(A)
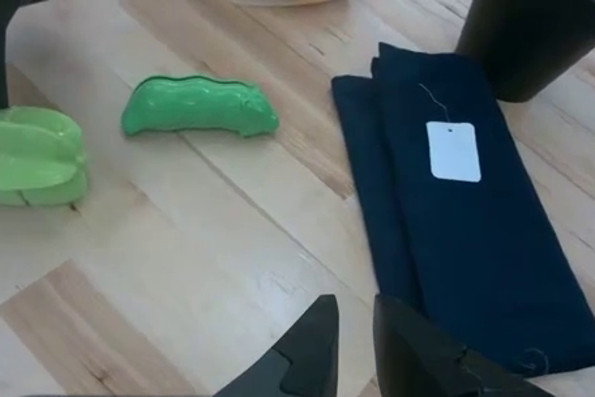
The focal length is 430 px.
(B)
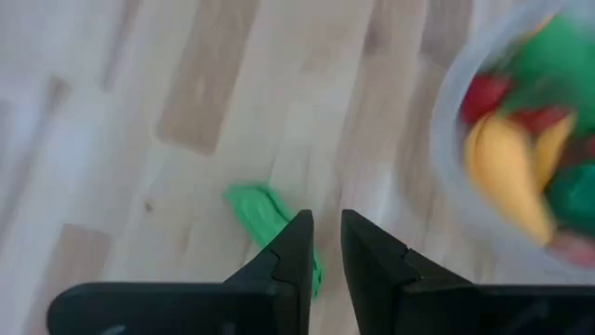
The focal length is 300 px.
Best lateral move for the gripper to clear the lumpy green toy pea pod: left.
